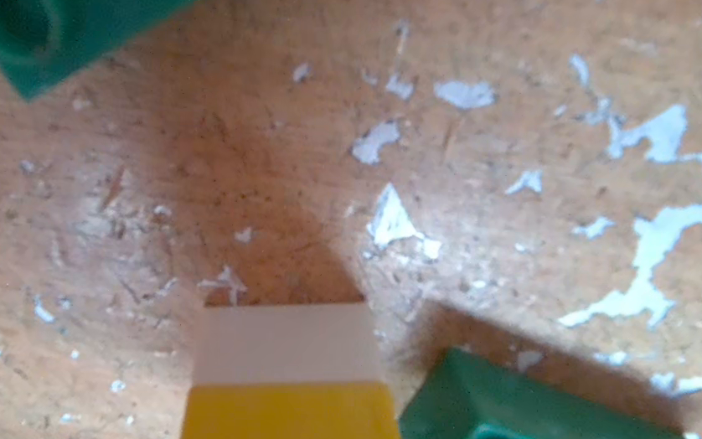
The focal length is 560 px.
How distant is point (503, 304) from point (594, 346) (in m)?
0.023

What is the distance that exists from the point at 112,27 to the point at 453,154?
57 millimetres

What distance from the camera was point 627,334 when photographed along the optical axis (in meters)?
0.122

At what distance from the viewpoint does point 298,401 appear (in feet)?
0.284

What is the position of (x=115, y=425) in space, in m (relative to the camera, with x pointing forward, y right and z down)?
(0.114, -0.050, 0.040)

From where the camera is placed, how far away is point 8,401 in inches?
4.24

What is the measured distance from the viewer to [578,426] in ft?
0.383

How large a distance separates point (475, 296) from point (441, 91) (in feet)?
0.128

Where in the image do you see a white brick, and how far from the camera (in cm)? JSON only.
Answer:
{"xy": [283, 345], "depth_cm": 9.7}

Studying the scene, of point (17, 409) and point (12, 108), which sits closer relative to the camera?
point (12, 108)

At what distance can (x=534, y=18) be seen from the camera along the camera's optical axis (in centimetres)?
9.0

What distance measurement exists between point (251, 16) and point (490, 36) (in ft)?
0.120

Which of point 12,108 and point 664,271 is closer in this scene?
point 12,108

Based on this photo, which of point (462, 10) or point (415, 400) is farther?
point (415, 400)

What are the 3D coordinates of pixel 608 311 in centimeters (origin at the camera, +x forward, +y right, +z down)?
(11.8, 5.0, 1.7)

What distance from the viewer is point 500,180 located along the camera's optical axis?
101mm

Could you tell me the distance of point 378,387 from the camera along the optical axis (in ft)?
0.297

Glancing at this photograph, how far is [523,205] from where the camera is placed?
104 millimetres
